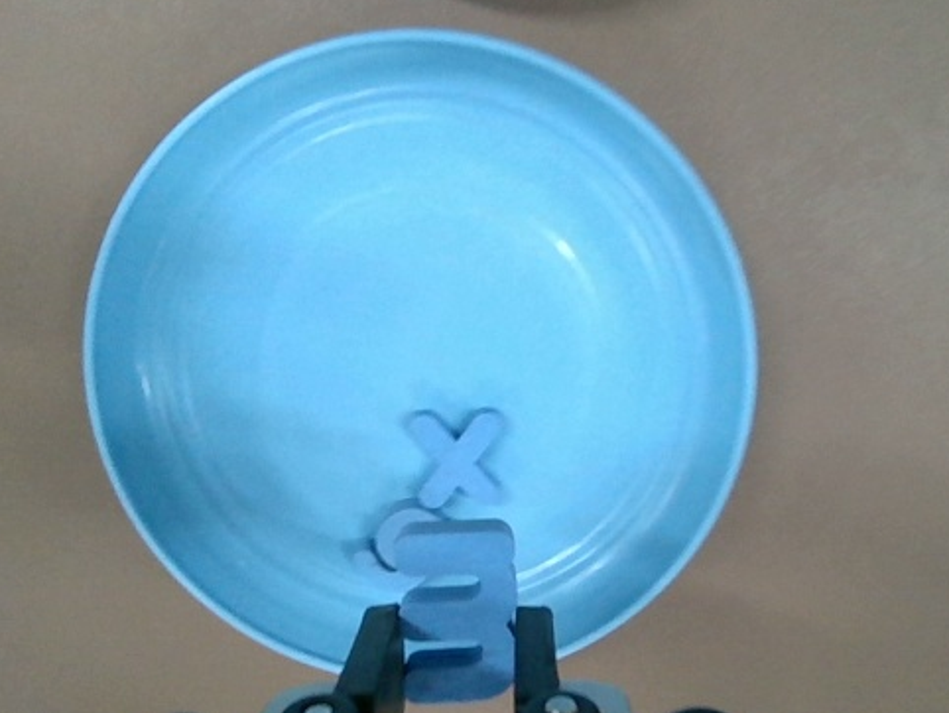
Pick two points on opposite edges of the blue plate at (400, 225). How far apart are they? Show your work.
True size ≈ 20.2 cm
Opposite edges: (84, 369), (750, 323)
Size in pixels = sqrt((750 - 84)^2 + (369 - 323)^2) = 668 px
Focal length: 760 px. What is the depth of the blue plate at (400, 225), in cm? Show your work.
Distance from the camera = focal length * true size / size in pixels = 760 * 20.2 / 668 = 23.0 cm
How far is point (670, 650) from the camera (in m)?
0.276
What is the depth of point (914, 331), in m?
0.254
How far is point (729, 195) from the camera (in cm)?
24.5
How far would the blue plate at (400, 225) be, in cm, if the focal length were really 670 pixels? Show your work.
Distance from the camera = focal length * true size / size in pixels = 670 * 20.2 / 668 = 20.3 cm
